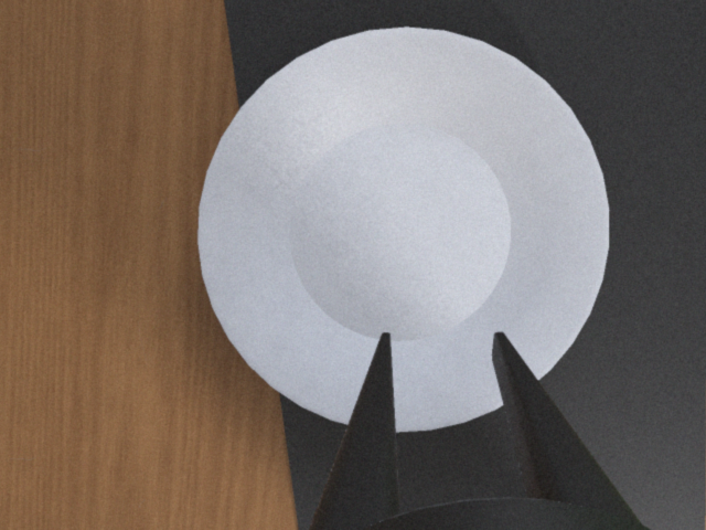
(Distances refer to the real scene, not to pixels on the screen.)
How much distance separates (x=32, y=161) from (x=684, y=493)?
0.379m

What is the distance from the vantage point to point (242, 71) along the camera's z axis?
322mm

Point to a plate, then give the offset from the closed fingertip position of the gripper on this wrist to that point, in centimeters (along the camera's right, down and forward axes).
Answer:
(403, 223), offset (0.2, -4.1, 15.7)

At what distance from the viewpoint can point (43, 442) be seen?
369mm

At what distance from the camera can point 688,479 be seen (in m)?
0.366

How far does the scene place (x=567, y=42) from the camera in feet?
1.040

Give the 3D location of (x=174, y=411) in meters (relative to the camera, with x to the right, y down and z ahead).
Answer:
(-0.095, 0.078, 0.364)

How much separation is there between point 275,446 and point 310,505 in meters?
0.039

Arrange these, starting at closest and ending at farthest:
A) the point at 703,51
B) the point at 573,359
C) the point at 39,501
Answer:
the point at 703,51 < the point at 573,359 < the point at 39,501

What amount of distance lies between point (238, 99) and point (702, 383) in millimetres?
274

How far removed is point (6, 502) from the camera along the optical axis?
378 millimetres

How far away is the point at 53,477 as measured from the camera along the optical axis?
0.374 meters

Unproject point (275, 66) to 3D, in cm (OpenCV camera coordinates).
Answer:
(-3.7, -9.3, 32.2)

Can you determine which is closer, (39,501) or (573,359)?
(573,359)

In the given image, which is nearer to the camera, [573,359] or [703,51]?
[703,51]

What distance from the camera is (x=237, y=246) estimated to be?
326mm

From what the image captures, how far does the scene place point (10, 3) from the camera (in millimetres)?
319

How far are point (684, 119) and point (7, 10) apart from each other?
323 mm
